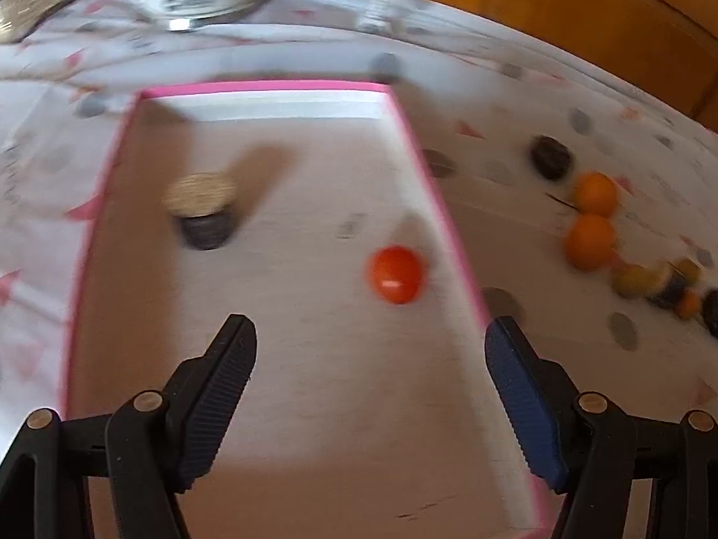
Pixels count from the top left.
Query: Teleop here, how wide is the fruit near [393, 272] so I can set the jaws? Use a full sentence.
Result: The estimated width of the fruit near [393, 272] is 0.028 metres.
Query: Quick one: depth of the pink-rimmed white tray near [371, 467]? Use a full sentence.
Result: Relative to the camera, the pink-rimmed white tray near [371, 467] sits at a depth of 0.148 metres.
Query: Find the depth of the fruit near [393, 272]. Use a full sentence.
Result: Looking through the camera, the fruit near [393, 272] is about 0.192 metres away.
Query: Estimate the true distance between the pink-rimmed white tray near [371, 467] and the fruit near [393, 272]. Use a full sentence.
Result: The pink-rimmed white tray near [371, 467] and the fruit near [393, 272] are 0.092 metres apart.
